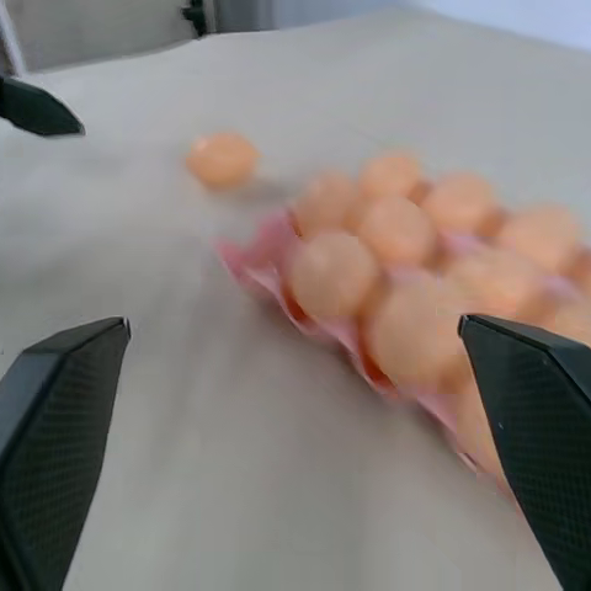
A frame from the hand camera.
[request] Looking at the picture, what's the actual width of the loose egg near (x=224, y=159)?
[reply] 5.0 centimetres
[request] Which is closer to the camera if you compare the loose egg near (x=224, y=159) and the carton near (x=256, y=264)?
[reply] the carton
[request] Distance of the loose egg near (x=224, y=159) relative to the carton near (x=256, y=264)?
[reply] Approximately 11.0 centimetres.
